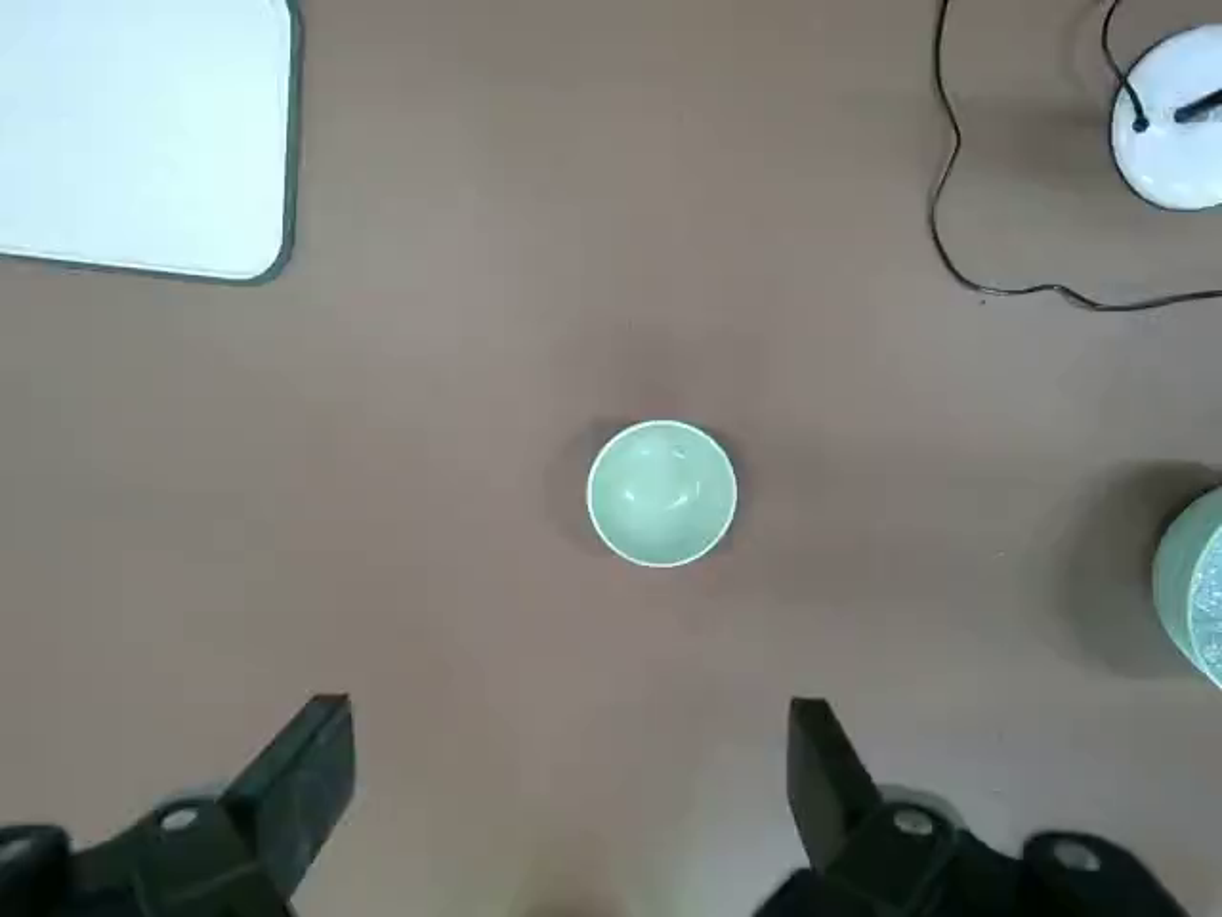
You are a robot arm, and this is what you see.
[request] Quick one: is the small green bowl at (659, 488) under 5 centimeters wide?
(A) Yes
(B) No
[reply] B
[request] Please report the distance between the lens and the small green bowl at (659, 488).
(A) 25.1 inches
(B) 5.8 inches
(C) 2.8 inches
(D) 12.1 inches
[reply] A
